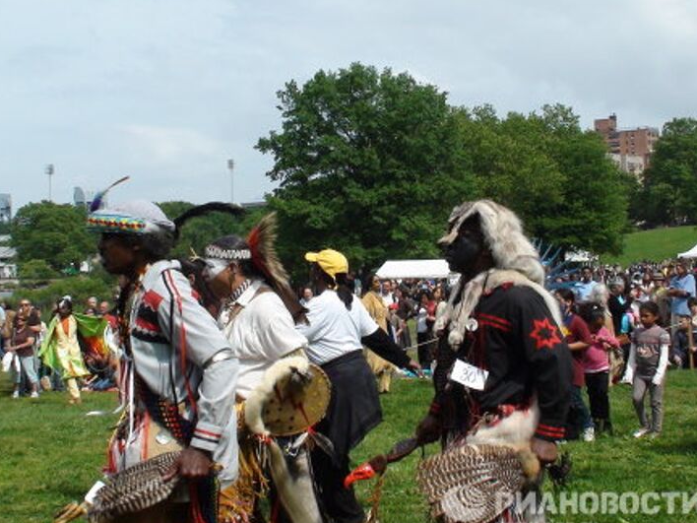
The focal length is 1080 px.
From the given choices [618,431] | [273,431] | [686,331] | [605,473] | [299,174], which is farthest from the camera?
[299,174]

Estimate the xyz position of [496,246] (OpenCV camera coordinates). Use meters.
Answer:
(0.63, -0.06, 4.59)

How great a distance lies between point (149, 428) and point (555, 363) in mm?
1604

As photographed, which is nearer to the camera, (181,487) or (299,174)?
(181,487)

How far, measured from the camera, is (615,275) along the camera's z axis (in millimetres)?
36981

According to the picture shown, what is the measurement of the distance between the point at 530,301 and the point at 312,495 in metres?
2.09

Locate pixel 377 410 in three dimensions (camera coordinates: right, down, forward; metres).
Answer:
(0.20, 1.02, 7.39)

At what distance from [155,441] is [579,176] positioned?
2978 inches

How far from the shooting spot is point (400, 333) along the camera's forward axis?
23.4m

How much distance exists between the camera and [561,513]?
7464 millimetres

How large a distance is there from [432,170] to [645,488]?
173 feet

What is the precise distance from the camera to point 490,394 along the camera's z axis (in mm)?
4394

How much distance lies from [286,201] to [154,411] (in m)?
53.0

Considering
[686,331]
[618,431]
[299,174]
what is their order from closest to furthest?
[618,431], [686,331], [299,174]

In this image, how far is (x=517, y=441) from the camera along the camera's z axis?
4304 millimetres

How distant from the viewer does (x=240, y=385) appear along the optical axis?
5622 mm

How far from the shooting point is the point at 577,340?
37.8 feet

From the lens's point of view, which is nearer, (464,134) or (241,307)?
(241,307)

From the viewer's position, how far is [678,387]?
1581cm

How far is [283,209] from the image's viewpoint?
55.7 metres

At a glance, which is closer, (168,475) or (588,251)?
(168,475)

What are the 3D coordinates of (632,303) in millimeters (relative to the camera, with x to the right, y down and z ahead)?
(5637, 840, 21435)

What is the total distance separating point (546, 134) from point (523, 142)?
6.60m
